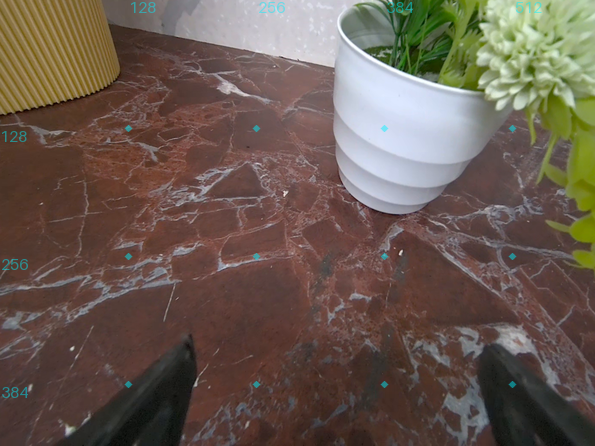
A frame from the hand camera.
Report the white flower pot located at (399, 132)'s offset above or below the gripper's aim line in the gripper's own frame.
Up: 1.6 inches.
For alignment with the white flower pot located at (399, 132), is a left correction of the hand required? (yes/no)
No.
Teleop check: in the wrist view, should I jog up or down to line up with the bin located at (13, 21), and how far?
Up: 3.8 inches.
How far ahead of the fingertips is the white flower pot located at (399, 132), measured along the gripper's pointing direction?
4.1 inches.
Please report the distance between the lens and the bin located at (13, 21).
8.9 inches.
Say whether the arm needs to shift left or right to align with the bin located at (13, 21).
Left.
